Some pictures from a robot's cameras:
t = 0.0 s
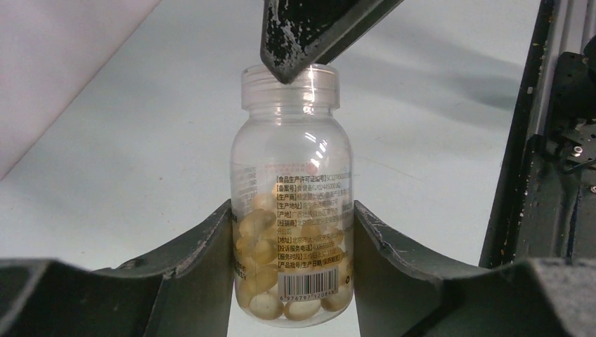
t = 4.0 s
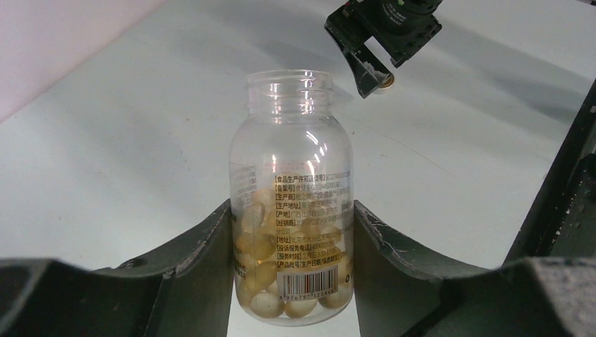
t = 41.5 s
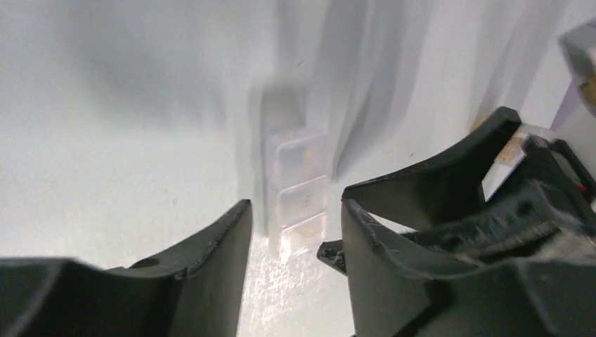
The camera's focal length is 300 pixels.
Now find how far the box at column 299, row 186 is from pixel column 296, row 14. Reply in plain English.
Estimated: 11 centimeters.
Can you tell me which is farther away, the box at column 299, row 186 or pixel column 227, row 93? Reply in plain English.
The more distant is the box at column 299, row 186.
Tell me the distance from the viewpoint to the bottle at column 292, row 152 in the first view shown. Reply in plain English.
Approximately 11 centimeters.
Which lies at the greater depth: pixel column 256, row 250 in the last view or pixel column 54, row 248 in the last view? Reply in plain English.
It's pixel column 256, row 250 in the last view.
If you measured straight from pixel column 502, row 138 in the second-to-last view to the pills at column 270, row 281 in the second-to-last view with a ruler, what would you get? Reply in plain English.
That's roughly 43 centimeters.
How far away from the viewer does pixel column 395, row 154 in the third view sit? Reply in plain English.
The depth is 28 centimeters.
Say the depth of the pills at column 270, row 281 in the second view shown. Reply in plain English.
Maybe 11 centimeters.
